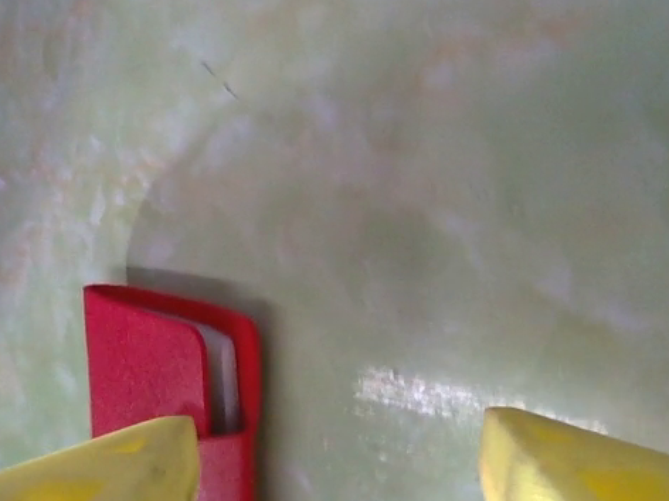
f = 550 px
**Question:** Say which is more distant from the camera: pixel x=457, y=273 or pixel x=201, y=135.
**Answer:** Pixel x=201, y=135.

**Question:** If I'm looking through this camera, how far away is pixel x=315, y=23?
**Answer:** 0.138 metres.

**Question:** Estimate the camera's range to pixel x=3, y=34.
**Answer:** 0.232 metres.

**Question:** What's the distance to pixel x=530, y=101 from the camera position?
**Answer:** 0.110 metres.

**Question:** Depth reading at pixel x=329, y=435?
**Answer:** 0.152 metres.

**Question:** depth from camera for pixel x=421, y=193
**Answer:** 0.127 metres.

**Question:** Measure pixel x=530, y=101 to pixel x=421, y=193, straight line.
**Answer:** 0.031 metres.

